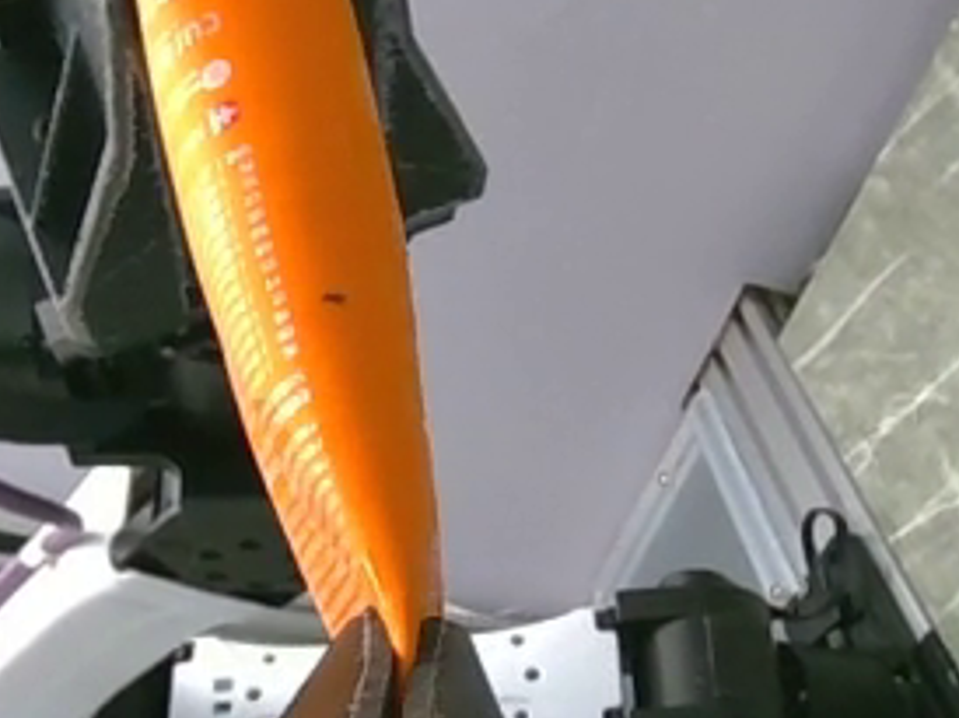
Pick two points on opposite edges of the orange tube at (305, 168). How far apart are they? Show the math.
Physical span: about 2.3 cm
Edges: (180, 204), (383, 147)
Apparent span = sqrt((383 - 180)^2 + (204 - 147)^2) = 211 px
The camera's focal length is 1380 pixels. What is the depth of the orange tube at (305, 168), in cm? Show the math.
Distance = focal length * physical span / apparent span = 1380 * 2.3 / 211 = 15.0 cm
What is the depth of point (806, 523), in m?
0.73
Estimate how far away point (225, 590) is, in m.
0.42
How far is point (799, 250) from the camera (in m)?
0.82
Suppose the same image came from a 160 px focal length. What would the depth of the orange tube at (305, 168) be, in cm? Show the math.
Distance = focal length * physical span / apparent span = 160 * 2.3 / 211 = 1.7 cm
